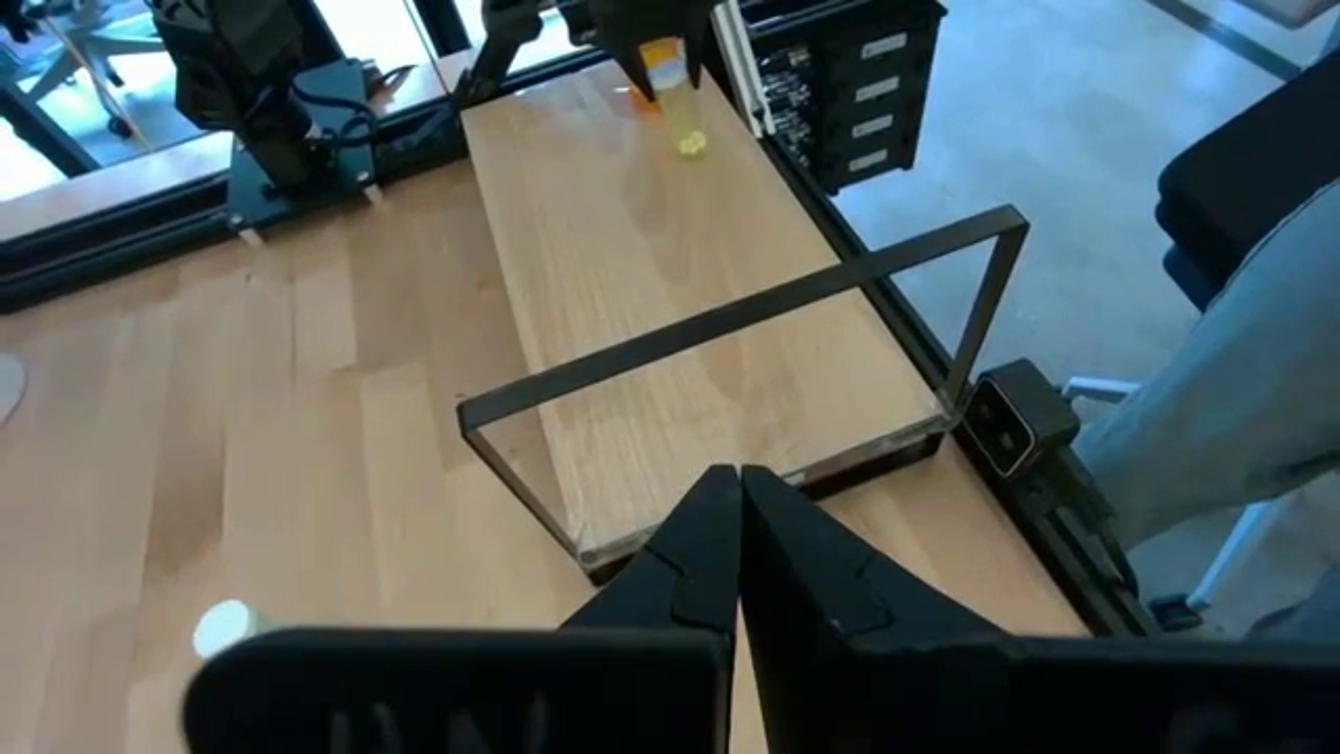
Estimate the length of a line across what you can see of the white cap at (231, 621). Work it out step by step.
Real span ≈ 3.0 cm
Endpoints: (193, 641), (255, 610)
Span in pixels = sqrt((255 - 193)^2 + (641 - 610)^2) = 69 px
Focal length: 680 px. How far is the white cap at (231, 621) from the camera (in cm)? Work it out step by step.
Depth = focal length * real span / span in pixels = 680 * 3.0 / 69 = 29.6 cm
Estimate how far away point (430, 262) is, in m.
0.525
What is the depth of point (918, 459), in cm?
37.9
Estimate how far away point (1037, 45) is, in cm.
193.5
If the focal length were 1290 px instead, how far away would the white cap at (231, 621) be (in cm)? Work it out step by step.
Depth = focal length * real span / span in pixels = 1290 * 3.0 / 69 = 56.1 cm
